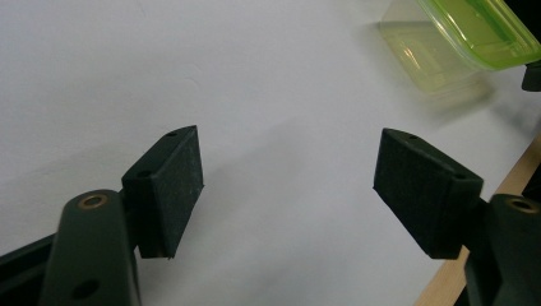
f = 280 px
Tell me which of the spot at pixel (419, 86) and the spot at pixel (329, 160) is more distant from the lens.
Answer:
the spot at pixel (419, 86)
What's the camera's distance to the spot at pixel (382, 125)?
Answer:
about 202 mm
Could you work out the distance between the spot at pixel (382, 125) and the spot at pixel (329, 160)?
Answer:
about 63 mm
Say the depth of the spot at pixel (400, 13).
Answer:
about 237 mm
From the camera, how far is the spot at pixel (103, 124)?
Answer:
about 120 mm
